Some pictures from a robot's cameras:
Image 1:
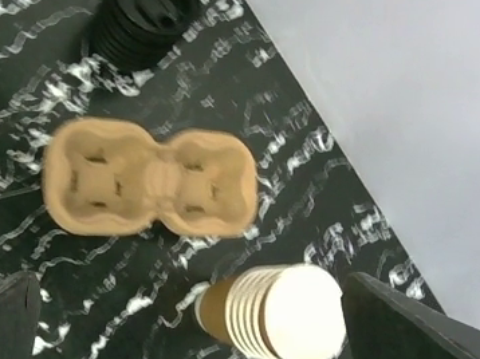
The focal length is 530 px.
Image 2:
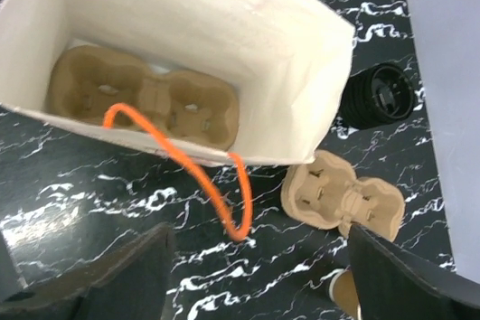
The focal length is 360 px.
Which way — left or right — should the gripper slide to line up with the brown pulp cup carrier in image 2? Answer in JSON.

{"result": "right"}

